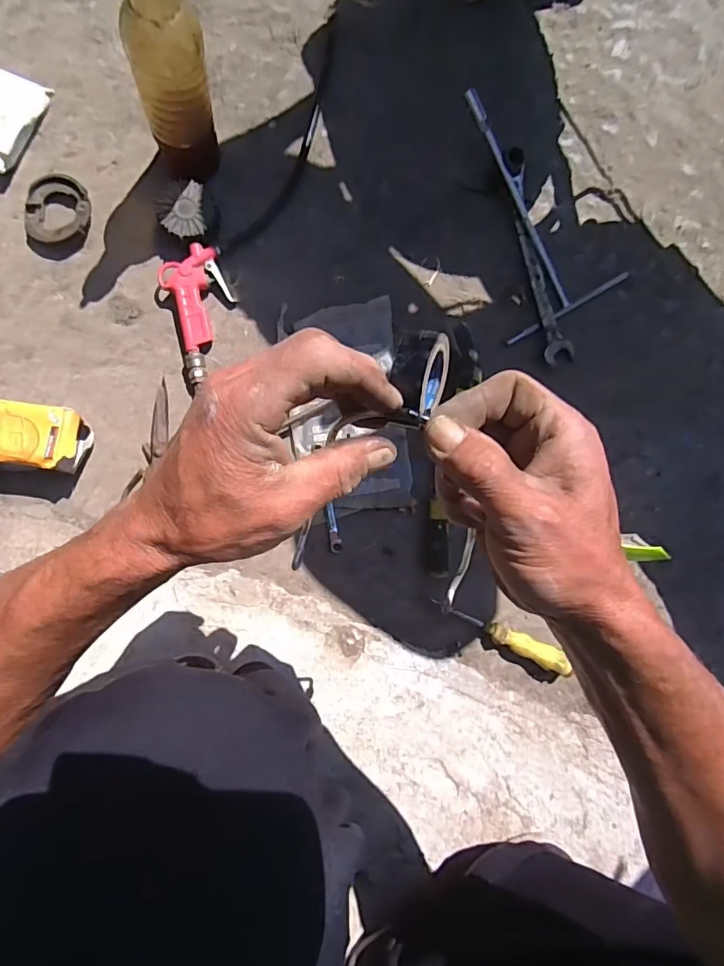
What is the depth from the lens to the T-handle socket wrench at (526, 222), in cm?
61.5
